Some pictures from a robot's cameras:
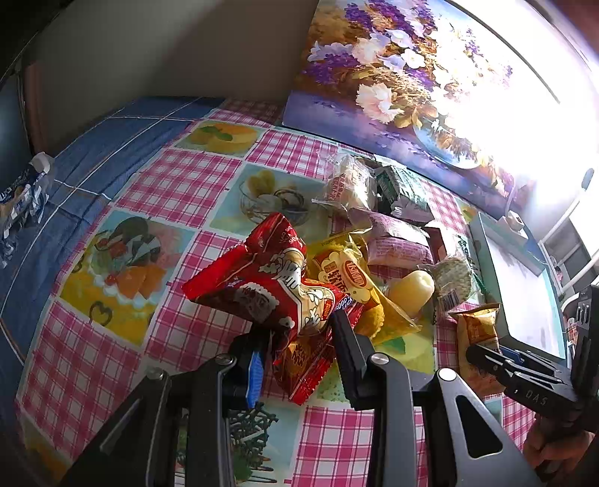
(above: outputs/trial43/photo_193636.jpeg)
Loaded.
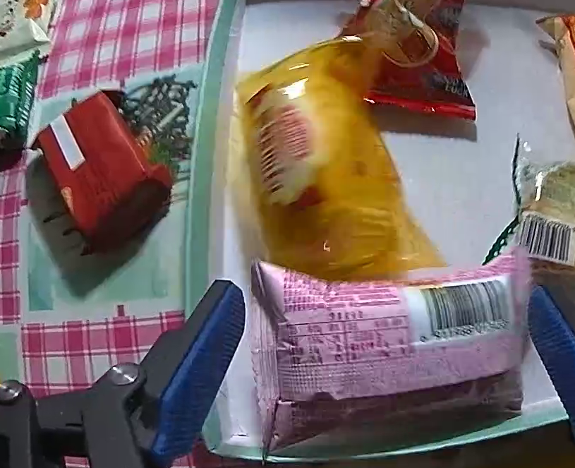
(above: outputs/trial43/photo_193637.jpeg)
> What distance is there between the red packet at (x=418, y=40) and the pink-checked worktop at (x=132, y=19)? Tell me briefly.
Around 177 mm.
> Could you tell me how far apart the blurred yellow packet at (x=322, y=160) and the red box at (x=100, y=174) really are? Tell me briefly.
My estimate is 100 mm.
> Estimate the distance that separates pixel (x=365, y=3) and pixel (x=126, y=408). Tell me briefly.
I'd say 170 mm.
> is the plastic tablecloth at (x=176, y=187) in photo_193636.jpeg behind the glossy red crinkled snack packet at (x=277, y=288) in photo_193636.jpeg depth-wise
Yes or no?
yes
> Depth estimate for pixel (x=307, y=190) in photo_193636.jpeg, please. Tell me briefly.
Roughly 271 mm from the viewpoint.
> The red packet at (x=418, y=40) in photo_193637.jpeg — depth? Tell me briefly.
About 168 mm from the camera.
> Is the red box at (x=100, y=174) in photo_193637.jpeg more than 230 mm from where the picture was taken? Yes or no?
no
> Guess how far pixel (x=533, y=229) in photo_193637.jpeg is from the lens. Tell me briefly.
Estimated at 153 mm.
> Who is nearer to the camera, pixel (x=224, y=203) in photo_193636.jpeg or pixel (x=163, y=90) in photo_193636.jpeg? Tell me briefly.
Pixel (x=224, y=203) in photo_193636.jpeg is nearer the lens.
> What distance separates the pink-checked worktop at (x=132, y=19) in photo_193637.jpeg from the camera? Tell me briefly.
Maybe 235 mm.
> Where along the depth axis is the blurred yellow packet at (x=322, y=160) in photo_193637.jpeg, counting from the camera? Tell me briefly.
I'd say 147 mm.
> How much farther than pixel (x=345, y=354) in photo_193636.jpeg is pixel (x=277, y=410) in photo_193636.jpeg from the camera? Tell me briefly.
53 mm.
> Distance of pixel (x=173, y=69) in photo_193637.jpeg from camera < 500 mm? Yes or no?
yes
